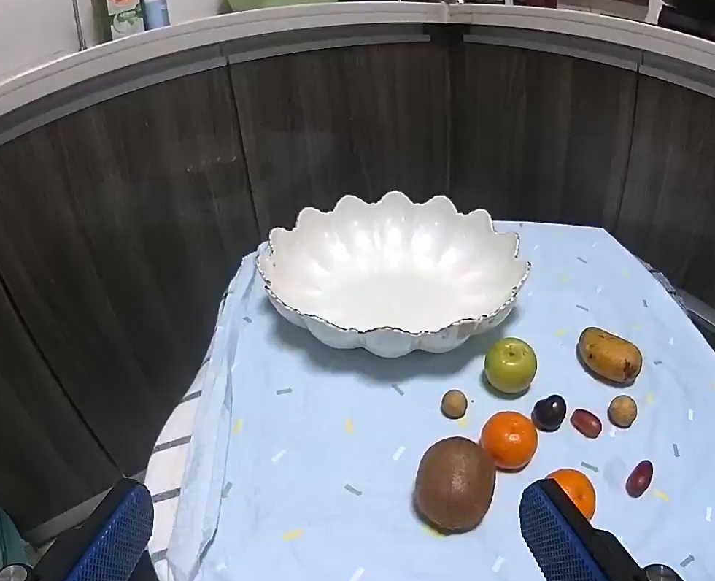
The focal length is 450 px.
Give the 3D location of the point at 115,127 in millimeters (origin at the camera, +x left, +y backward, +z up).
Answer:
(309, -501, 225)

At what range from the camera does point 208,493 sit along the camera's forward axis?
0.30 metres

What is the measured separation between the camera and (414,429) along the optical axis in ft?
1.17

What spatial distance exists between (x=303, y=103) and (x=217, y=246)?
0.858 ft

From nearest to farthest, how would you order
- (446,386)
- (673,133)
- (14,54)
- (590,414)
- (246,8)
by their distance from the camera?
(590,414), (446,386), (673,133), (14,54), (246,8)

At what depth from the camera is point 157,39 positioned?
1.530 ft

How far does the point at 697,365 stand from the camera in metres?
0.38

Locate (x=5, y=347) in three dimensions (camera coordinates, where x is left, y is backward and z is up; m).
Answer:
(0.508, -0.500, -0.062)

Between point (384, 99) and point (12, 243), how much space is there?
631mm

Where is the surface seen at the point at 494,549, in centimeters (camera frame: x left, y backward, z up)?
(-9.6, -25.8, -17.1)

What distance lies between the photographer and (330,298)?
1.659ft

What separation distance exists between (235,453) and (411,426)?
0.483 ft

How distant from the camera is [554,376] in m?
0.40

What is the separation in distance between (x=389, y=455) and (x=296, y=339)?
0.17 metres

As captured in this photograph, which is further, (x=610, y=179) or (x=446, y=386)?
(x=610, y=179)

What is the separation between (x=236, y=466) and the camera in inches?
12.86

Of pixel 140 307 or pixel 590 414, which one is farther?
pixel 140 307

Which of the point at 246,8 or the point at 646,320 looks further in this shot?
the point at 246,8

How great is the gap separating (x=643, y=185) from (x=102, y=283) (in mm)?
818

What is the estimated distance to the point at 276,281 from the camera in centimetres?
46.9

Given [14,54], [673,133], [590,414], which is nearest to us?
[590,414]

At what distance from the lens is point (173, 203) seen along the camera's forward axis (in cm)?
60.1

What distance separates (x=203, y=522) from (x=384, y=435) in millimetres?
159
